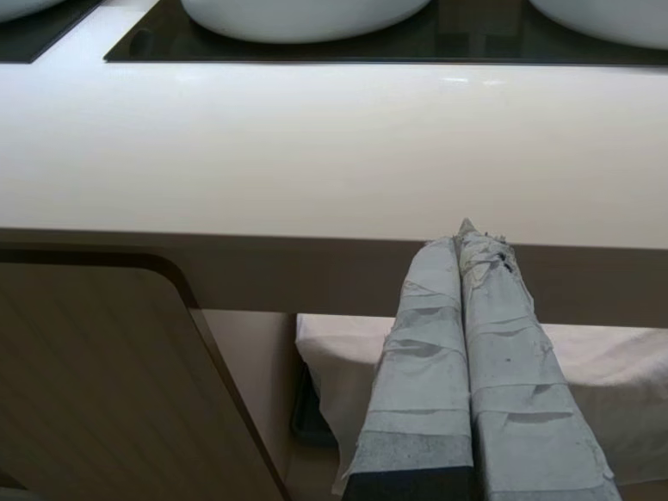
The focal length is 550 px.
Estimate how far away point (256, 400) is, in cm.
64.1
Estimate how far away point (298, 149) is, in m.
0.469
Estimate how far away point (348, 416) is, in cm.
72.6
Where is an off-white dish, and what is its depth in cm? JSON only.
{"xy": [286, 6], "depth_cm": 56.6}
